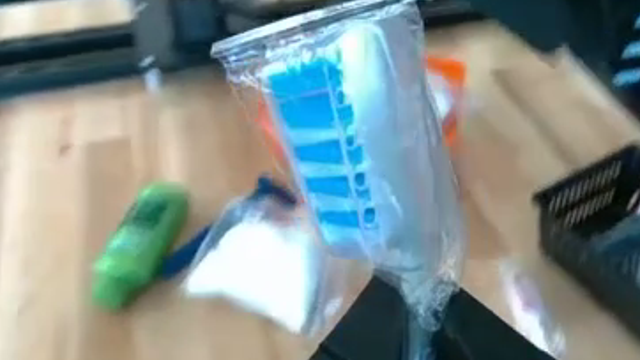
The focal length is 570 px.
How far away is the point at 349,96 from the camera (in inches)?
3.48

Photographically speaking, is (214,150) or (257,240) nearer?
(257,240)

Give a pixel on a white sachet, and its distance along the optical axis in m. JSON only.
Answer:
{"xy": [259, 262], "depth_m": 0.377}

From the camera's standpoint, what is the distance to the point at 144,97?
0.56 meters

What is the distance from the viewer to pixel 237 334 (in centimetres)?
36.8

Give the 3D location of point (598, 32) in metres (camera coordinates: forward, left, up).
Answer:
(0.198, -0.098, 0.052)

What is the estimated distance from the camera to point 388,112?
0.291 feet

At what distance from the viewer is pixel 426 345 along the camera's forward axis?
8.7cm

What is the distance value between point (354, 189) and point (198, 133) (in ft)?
1.44

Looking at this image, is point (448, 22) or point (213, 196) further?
point (448, 22)

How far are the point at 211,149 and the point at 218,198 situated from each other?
6.1cm

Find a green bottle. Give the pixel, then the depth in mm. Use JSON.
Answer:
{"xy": [138, 242], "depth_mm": 393}

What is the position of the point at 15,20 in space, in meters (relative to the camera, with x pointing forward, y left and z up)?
(0.627, 0.315, 0.165)

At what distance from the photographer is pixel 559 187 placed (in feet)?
1.27

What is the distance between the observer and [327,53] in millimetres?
87

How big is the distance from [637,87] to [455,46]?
34.4 cm

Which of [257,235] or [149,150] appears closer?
[257,235]

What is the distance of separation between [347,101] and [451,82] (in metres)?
0.40

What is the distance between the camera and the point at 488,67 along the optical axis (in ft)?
1.93

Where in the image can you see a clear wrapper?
[356, 131]
